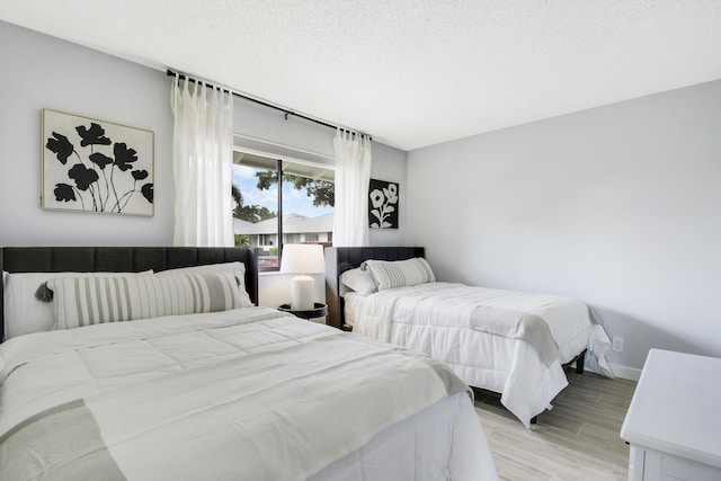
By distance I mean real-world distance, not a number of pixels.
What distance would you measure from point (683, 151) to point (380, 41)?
8.69ft

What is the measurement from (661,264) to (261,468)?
343 centimetres

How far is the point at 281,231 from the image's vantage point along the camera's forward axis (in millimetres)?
3398

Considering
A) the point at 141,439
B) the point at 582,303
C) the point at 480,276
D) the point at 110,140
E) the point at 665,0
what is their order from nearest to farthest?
1. the point at 141,439
2. the point at 665,0
3. the point at 110,140
4. the point at 582,303
5. the point at 480,276

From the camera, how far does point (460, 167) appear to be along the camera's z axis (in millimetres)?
4055

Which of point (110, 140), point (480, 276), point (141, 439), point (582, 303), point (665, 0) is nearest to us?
point (141, 439)

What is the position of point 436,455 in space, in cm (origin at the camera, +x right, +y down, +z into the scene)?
(28, 80, 122)

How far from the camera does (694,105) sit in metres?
2.63

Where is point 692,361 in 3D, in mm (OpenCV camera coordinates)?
(1482, 539, 1467)

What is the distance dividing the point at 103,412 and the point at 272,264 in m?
2.45

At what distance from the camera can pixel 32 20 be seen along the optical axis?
190 centimetres

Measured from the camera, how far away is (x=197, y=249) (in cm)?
248

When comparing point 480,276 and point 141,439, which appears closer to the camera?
point 141,439

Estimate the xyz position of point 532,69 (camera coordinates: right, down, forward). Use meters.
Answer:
(1.24, -1.24, 2.37)

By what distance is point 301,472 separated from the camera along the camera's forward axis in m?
0.80

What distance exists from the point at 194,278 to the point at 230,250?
59cm

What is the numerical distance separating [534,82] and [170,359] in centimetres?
302

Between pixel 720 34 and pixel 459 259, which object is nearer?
pixel 720 34

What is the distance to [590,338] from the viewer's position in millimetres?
2955

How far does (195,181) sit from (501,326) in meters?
2.53

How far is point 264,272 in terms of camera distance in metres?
3.18

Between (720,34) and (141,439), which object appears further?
(720,34)

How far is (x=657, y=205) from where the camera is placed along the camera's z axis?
2.79 meters
